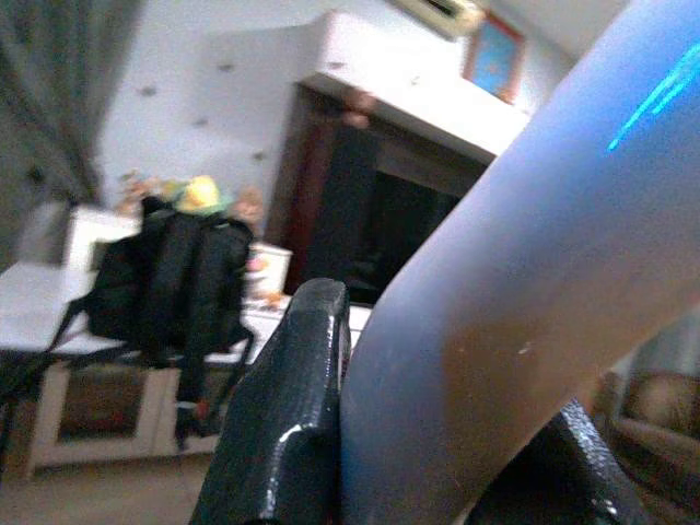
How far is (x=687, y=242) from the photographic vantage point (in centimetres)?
6.4

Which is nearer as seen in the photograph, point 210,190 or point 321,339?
point 321,339

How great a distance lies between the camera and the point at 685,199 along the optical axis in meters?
0.062

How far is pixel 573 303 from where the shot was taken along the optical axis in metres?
0.069

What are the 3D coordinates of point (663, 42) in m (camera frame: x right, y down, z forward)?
(0.048, -0.034, 0.067)

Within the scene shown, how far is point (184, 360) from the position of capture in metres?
0.822

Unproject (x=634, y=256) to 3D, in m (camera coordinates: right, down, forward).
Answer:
(0.043, -0.001, 0.065)

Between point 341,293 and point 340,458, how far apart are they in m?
0.041

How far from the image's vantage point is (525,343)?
0.234 feet

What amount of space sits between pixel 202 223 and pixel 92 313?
289mm

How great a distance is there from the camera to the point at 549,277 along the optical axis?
0.069 m

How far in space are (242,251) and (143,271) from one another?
19.1cm

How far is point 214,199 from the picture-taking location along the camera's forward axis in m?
0.841

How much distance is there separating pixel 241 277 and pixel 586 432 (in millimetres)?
903

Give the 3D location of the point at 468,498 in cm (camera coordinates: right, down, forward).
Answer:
(1.7, 3.3, 6.2)

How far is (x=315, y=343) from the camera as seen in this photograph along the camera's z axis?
0.227ft

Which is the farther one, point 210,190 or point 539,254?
point 210,190

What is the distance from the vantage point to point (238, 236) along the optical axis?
35.22 inches

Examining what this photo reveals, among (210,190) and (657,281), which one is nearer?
(657,281)
